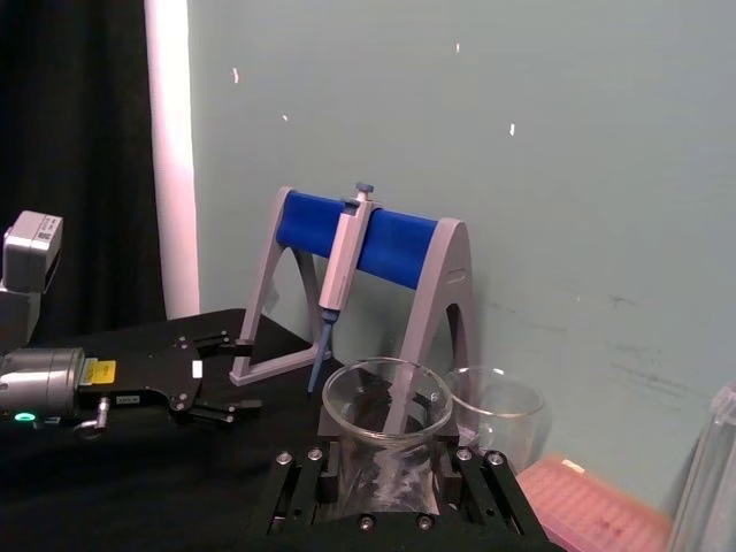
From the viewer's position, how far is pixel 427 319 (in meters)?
0.416

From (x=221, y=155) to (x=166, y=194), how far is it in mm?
190

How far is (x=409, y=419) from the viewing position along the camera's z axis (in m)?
0.165

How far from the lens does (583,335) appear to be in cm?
42.8

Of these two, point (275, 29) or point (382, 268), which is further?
point (275, 29)

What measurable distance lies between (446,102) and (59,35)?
2.636 ft

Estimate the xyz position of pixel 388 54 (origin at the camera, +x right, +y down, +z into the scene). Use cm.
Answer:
(2.9, -27.9, 56.8)

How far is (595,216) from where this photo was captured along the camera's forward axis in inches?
15.95

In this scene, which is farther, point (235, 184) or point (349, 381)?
point (235, 184)

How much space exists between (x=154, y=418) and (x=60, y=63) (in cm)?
74.3

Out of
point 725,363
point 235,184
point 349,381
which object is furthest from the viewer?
point 235,184

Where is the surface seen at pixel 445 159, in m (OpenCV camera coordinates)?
(0.093, -0.135, 0.523)

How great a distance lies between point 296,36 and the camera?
0.708 meters

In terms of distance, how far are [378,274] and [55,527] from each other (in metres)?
0.366

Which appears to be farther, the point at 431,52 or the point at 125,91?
the point at 125,91

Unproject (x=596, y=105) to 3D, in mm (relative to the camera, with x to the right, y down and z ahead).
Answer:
(201, -149, 391)

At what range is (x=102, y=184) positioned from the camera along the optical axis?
961 mm

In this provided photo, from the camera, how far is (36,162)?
2.871ft

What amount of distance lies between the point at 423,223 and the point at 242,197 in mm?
574

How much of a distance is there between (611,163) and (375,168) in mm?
304

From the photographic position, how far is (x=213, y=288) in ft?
3.571

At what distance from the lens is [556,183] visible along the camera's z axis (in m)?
0.428

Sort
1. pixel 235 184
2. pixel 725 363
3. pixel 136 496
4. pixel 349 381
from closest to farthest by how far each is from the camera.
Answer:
pixel 349 381
pixel 725 363
pixel 136 496
pixel 235 184
